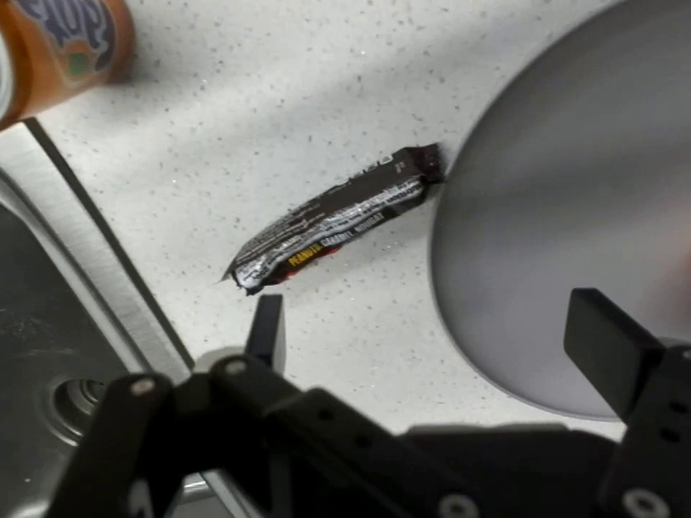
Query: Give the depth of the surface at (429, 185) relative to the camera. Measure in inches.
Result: 10.3 in
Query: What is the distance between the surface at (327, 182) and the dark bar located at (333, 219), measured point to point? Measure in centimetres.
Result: 3.0 cm
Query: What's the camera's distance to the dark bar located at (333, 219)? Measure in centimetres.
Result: 27.2 cm
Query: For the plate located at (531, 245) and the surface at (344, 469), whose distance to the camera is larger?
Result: the plate located at (531, 245)
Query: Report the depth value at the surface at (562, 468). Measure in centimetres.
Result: 8.6 cm
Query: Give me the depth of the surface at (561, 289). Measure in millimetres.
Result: 318 mm
